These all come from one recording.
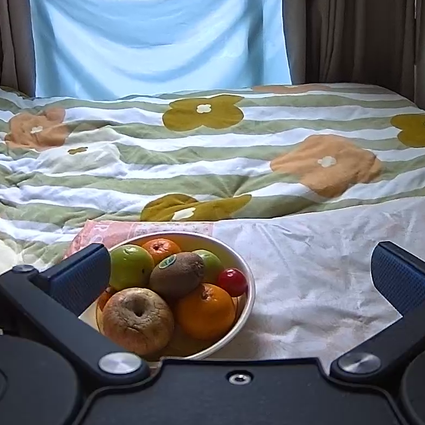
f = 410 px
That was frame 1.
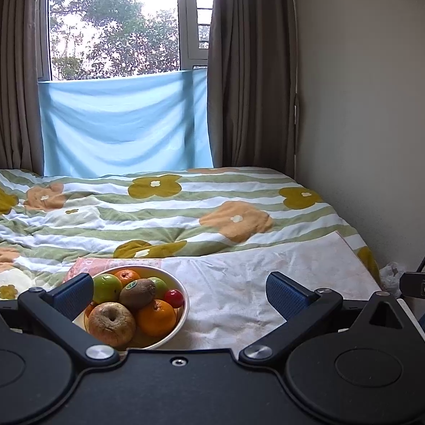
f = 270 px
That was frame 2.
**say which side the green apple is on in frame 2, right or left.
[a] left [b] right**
a

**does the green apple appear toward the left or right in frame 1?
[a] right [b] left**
b

